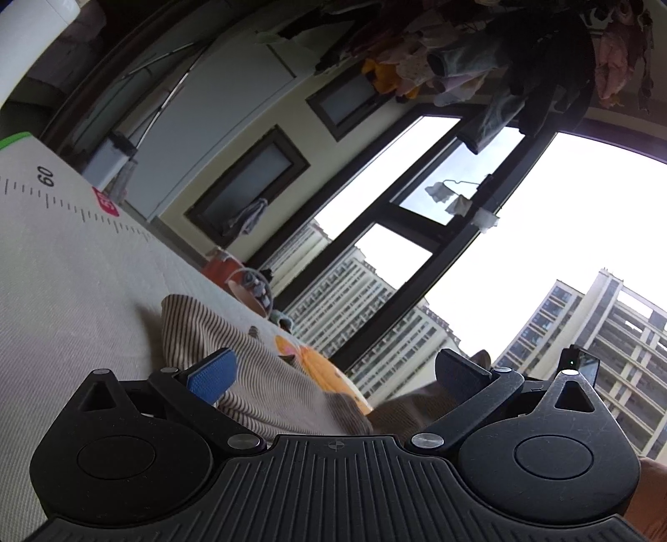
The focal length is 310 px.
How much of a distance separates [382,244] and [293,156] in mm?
1104

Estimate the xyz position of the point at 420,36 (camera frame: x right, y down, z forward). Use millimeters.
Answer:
(458, -1269, 1246)

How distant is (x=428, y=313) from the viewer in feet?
4.540

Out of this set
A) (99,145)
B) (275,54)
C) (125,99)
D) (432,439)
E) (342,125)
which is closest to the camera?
(432,439)

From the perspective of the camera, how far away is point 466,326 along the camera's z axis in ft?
4.113

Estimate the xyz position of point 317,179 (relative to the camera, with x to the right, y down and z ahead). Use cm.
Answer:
(-13.6, -80.9, 252.8)

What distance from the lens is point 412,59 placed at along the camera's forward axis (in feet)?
4.564

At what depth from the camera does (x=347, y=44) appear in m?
1.363

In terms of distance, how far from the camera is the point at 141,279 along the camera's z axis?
28.3 centimetres

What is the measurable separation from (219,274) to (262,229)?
0.872 m

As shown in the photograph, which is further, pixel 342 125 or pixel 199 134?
pixel 342 125

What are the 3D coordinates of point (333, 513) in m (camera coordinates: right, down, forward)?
(0.000, 0.041, 0.043)

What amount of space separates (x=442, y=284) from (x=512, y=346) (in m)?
0.456

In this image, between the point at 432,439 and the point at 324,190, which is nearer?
the point at 432,439

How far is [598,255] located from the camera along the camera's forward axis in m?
1.010

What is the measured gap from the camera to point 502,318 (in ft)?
3.870

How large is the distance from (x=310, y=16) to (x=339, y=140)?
44.25 inches

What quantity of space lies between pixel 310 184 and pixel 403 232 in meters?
1.085

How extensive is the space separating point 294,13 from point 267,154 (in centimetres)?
117.4

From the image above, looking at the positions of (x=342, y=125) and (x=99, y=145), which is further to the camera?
(x=342, y=125)

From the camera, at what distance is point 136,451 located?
0.048 meters

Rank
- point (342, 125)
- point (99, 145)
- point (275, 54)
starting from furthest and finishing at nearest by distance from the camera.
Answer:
point (342, 125)
point (275, 54)
point (99, 145)

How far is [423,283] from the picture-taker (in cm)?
142.0
